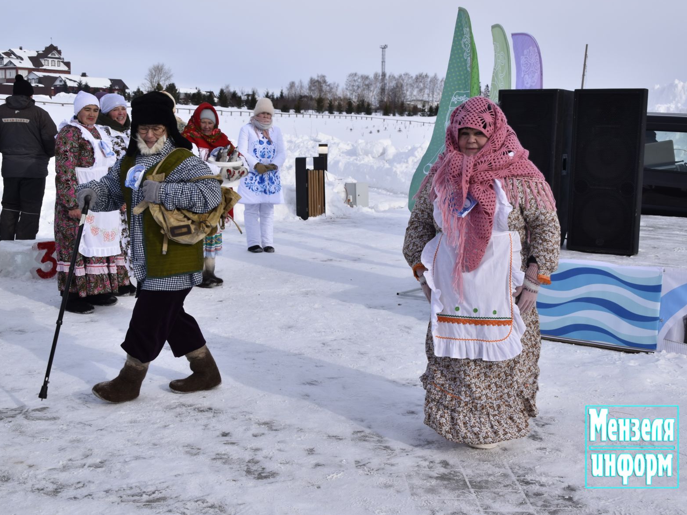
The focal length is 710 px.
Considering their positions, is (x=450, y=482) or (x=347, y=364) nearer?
(x=450, y=482)

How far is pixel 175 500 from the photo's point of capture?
262 centimetres

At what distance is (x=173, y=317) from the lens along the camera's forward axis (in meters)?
3.59

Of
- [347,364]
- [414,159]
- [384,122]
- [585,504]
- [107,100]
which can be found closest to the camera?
[585,504]

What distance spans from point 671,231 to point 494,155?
5.26 m

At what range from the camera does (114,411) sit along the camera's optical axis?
3549mm

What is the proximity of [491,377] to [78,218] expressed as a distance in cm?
360

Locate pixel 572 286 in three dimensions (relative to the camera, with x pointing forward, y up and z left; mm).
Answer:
(4759, -194, -1527)

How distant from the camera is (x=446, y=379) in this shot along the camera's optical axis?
10.0 feet

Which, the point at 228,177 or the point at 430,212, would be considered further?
the point at 228,177

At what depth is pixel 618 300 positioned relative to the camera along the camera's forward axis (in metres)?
4.63

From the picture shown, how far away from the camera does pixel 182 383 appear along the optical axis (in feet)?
12.6

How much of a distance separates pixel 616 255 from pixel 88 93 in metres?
4.55

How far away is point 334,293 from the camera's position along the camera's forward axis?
637cm

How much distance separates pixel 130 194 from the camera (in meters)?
3.62

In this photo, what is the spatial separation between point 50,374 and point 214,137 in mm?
2949

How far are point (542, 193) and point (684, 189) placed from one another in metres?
6.25

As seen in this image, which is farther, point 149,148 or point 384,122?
point 384,122

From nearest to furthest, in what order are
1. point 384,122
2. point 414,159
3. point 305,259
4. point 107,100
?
point 107,100
point 305,259
point 414,159
point 384,122

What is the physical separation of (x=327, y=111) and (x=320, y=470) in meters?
43.6

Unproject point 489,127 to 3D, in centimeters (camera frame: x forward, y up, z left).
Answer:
(289, 53, -59)

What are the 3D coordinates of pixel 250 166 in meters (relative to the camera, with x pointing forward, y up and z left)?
(8.01, 1.03, 1.05)

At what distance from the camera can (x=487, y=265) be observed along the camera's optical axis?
293cm
